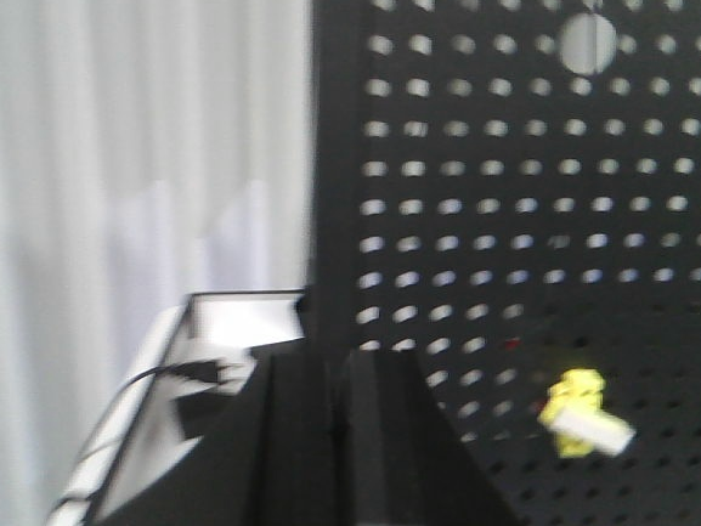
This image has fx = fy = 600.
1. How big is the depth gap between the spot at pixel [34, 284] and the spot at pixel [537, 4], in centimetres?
75.2 cm
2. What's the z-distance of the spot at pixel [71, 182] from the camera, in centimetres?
95.6 cm
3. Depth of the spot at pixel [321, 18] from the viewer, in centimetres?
22.7 cm
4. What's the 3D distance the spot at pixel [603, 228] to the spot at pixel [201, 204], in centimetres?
82.9 cm
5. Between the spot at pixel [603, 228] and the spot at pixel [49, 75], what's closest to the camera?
the spot at pixel [603, 228]
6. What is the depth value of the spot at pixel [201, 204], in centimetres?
99.9 cm
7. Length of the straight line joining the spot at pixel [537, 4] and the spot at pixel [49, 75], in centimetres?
88.7 cm
